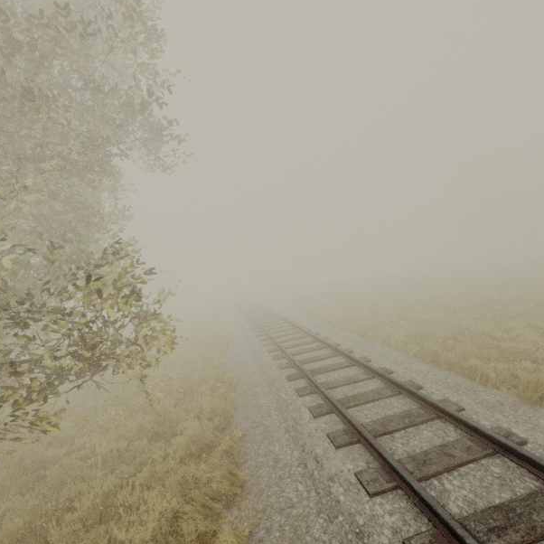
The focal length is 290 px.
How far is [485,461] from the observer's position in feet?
12.6

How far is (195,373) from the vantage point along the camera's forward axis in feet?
37.5

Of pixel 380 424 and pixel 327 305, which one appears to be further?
pixel 327 305

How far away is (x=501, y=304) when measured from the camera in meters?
14.4

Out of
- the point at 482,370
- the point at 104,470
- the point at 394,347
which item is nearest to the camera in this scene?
the point at 104,470

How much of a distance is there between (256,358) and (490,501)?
27.5ft

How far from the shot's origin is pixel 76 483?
16.8 ft

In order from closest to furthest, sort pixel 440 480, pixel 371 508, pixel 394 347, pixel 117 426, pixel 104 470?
1. pixel 371 508
2. pixel 440 480
3. pixel 104 470
4. pixel 117 426
5. pixel 394 347

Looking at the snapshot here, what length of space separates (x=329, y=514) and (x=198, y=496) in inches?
79.8

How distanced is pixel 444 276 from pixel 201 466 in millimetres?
30171

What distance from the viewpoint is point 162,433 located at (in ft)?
22.9

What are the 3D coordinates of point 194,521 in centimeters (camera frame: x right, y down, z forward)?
(-109, 353, 402)

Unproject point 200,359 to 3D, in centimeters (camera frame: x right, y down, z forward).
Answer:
(-313, 385, 1261)

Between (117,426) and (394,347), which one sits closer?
(117,426)

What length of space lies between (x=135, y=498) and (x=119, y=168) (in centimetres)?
1509

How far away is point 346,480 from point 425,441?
1.48m

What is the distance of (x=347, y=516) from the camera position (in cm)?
342

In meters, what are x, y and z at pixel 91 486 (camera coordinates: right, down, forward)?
(-3.29, 3.93, 5.26)

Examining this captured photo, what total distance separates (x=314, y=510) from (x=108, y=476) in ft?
13.7

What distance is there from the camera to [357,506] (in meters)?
3.49

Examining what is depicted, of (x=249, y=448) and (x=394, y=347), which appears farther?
(x=394, y=347)

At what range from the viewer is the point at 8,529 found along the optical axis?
4301 millimetres
